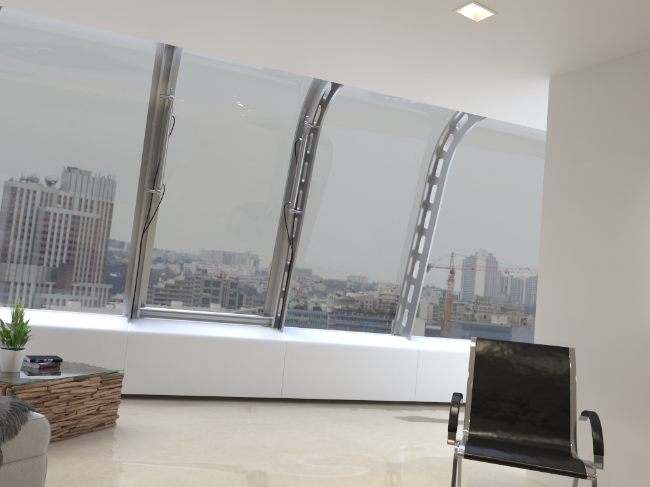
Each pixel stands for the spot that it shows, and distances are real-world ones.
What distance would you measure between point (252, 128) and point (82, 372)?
284 cm

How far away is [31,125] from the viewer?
5076 millimetres

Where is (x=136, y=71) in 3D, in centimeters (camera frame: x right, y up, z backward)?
(-172, 157, -514)

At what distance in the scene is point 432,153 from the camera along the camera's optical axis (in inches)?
249

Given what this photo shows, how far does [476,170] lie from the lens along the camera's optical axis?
21.6ft

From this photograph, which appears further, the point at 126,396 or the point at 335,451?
the point at 126,396

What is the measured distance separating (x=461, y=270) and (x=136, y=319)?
378cm

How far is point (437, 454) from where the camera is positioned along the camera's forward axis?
431cm

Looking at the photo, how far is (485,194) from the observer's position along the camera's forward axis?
6697 mm

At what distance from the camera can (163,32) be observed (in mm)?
4036

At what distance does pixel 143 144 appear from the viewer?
5.36 meters

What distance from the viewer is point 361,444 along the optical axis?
4.42m

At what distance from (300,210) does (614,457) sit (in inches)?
138

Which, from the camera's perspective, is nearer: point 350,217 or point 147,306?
point 147,306

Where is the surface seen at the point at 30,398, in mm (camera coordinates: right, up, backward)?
(-1858, -980, -3555)

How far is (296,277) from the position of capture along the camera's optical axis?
6.21 m

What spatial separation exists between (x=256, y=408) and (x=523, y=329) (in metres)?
3.83

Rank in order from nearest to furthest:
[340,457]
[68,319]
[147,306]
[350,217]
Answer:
[340,457] < [68,319] < [147,306] < [350,217]

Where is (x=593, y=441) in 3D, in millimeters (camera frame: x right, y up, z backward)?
(1335, -985, -2795)

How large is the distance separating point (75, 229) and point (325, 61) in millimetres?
2927

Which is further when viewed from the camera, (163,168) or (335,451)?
(163,168)

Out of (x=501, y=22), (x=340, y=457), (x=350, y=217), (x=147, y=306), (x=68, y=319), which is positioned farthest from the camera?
(x=350, y=217)

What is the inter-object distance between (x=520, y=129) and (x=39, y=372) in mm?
5261
